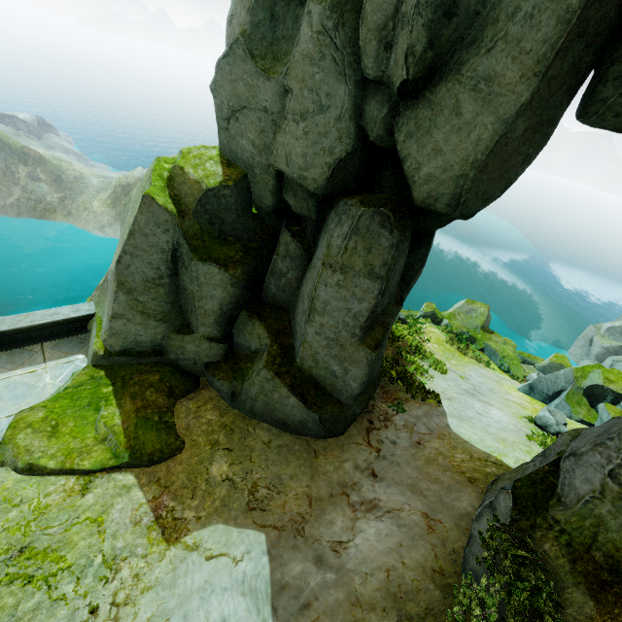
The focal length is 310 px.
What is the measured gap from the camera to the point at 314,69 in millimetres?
6348

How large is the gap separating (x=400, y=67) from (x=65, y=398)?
11085 mm

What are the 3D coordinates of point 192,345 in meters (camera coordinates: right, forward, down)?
(-3.87, 10.19, 1.13)

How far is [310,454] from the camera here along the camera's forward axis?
909cm

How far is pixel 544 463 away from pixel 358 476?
15.3 ft

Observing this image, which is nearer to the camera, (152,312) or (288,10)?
(288,10)

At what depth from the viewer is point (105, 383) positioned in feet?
30.3

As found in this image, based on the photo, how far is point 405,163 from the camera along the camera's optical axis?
627 centimetres

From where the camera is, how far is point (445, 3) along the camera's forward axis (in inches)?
182

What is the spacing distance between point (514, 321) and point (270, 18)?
66.4 metres

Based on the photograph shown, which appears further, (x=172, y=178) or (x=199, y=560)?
(x=172, y=178)

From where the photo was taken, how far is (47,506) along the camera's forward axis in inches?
269

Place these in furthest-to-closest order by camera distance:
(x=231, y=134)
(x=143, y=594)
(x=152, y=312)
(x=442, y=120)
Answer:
(x=152, y=312) → (x=231, y=134) → (x=143, y=594) → (x=442, y=120)

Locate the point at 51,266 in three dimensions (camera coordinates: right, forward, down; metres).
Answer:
(-26.80, 32.06, -4.56)

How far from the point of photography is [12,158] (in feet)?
112

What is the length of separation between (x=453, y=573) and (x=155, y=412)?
7.98 metres

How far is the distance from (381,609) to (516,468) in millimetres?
3753

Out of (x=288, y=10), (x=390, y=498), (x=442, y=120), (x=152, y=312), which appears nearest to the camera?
(x=442, y=120)

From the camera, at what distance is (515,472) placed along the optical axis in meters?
6.31

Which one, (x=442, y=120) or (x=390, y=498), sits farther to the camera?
(x=390, y=498)

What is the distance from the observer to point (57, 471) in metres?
7.33

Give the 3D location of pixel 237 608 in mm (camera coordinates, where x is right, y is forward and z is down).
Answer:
(-1482, 6281, 6016)

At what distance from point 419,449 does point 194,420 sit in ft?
21.9
